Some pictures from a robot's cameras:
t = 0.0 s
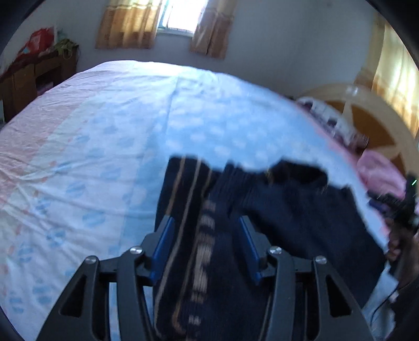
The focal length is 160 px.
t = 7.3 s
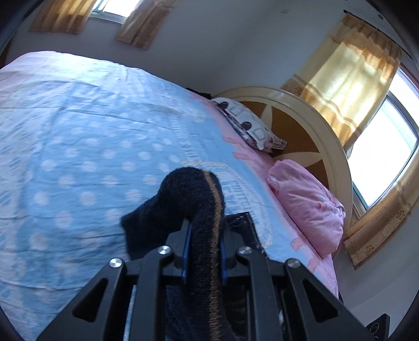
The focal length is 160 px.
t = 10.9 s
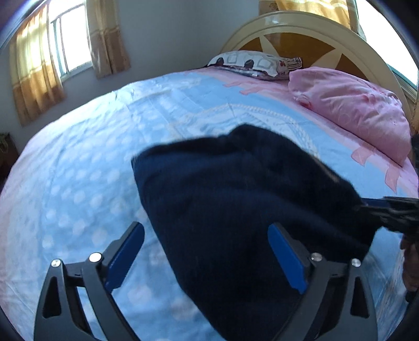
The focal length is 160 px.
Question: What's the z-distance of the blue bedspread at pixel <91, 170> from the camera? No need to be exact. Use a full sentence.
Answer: The blue bedspread at pixel <91, 170> sits 29 centimetres from the camera.

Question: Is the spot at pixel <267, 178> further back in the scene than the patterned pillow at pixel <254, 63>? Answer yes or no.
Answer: No.

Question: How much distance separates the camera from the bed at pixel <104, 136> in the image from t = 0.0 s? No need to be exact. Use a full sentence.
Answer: From the lens, the bed at pixel <104, 136> in the image from t = 0.0 s is about 24 centimetres away.

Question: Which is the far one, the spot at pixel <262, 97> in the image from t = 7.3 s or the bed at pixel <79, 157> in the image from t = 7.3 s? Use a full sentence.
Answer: Between the spot at pixel <262, 97> in the image from t = 7.3 s and the bed at pixel <79, 157> in the image from t = 7.3 s, the more distant from the lens is the spot at pixel <262, 97> in the image from t = 7.3 s.

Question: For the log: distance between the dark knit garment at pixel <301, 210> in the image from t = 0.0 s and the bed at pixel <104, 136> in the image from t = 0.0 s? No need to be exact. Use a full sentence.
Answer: Measured in 3D, the distance from the dark knit garment at pixel <301, 210> in the image from t = 0.0 s to the bed at pixel <104, 136> in the image from t = 0.0 s is 35 centimetres.

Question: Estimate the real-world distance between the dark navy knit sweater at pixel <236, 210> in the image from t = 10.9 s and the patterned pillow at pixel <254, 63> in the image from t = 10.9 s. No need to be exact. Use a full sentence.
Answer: The estimated distance from the patterned pillow at pixel <254, 63> in the image from t = 10.9 s to the dark navy knit sweater at pixel <236, 210> in the image from t = 10.9 s is 94 centimetres.

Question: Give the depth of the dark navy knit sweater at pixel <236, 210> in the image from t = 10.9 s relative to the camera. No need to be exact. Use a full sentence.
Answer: Measured from the camera, the dark navy knit sweater at pixel <236, 210> in the image from t = 10.9 s is 14 centimetres away.

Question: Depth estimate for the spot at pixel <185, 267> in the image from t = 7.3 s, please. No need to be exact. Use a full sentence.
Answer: The estimated depth of the spot at pixel <185, 267> in the image from t = 7.3 s from the camera is 7 centimetres.

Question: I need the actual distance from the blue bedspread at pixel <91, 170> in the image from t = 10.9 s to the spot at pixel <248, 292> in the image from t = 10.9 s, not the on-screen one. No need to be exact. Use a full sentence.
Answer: A string stretched from the blue bedspread at pixel <91, 170> in the image from t = 10.9 s to the spot at pixel <248, 292> in the image from t = 10.9 s would measure 37 centimetres.

